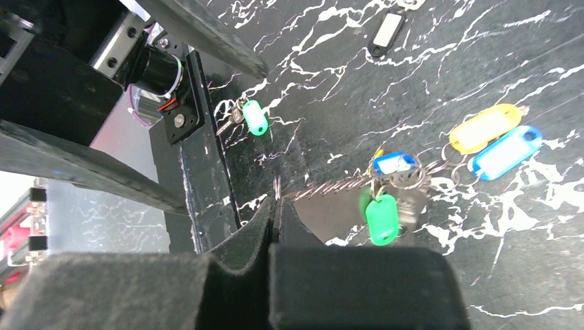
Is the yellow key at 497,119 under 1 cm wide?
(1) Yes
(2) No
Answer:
(2) No
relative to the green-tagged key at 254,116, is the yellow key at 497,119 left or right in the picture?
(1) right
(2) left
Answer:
(1) right
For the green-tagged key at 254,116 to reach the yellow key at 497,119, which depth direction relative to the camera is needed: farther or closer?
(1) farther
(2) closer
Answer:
(2) closer
